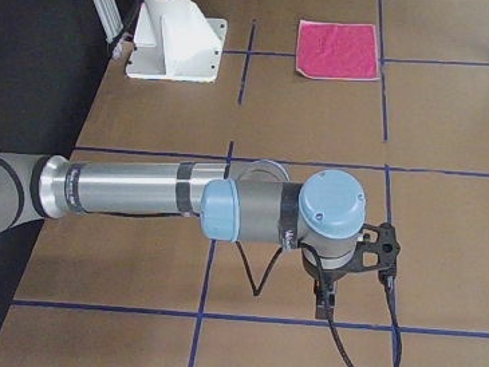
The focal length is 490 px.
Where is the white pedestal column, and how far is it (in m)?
(172, 39), 1.362 m
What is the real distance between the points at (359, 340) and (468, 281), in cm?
27.3
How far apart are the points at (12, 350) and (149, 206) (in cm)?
52.7
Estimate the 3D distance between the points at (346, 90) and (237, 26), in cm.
43.0
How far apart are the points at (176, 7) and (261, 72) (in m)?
0.290
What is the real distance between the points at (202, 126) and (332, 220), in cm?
83.6
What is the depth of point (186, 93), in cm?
138.6
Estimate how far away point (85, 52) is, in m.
1.510
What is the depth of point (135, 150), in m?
1.265
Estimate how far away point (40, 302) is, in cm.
103.4
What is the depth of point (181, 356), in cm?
97.4
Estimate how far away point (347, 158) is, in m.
1.258
